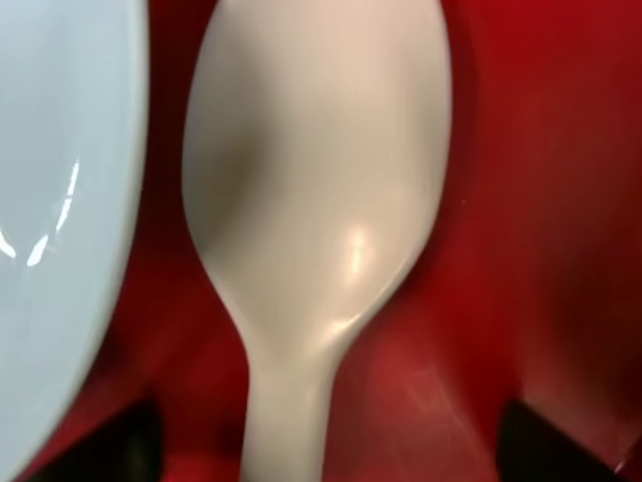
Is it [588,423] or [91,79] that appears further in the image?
[588,423]

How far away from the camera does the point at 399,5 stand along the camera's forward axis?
0.213ft

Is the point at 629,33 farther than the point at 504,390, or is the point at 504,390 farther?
the point at 504,390

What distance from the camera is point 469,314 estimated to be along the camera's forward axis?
8.9 cm

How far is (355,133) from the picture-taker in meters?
0.070

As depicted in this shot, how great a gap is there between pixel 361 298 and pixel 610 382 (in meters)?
0.049

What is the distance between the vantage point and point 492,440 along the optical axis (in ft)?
0.326

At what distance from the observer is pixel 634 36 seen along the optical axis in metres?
0.071

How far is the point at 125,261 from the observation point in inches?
3.34

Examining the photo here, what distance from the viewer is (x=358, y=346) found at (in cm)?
9.2

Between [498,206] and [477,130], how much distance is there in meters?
0.012

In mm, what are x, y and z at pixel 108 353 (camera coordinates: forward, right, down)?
(93, -36, 19)

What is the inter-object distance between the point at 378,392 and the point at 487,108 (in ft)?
0.165

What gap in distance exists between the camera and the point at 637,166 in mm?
78

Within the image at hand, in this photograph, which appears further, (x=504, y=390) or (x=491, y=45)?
(x=504, y=390)

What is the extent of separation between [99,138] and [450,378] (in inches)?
2.64

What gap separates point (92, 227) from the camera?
82 mm

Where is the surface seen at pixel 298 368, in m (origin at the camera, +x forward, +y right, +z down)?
(0.082, -0.003, 0.019)

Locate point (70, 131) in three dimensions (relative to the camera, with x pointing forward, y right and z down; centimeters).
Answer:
(7.6, -3.5, -1.5)

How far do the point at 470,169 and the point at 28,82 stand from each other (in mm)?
62

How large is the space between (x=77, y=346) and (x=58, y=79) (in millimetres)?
42
